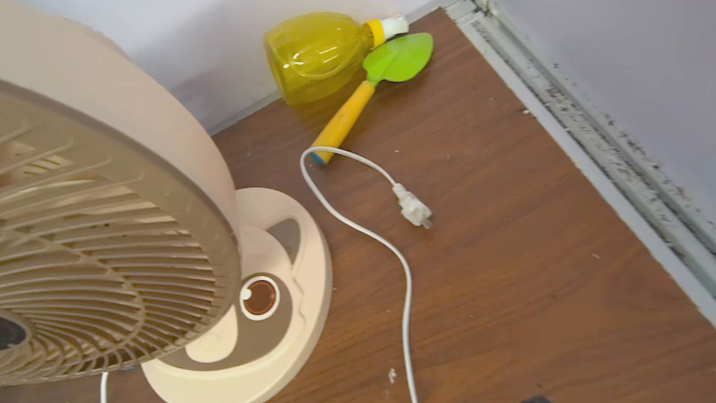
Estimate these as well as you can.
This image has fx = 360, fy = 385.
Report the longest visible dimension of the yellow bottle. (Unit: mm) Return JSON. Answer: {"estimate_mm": 176}
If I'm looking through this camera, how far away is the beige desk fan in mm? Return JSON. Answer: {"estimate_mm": 130}
